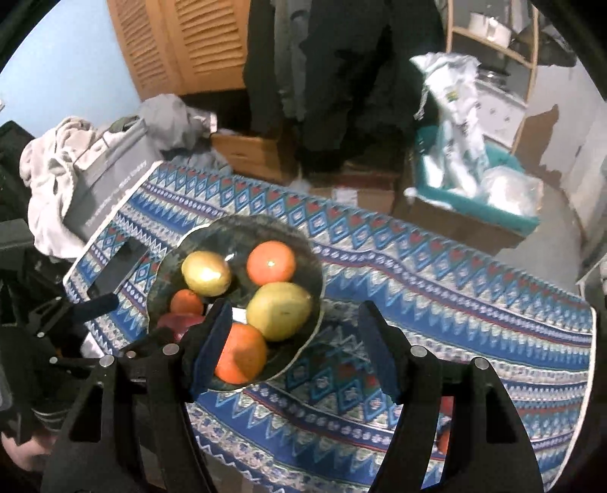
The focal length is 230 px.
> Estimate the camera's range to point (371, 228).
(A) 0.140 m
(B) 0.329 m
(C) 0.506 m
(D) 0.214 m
B
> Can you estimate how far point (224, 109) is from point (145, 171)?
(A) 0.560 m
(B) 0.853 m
A
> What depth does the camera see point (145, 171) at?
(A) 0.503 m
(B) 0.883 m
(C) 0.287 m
A
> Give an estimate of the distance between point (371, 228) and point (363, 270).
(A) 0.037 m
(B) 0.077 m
B
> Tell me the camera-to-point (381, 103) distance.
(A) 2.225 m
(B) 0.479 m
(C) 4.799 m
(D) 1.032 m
B
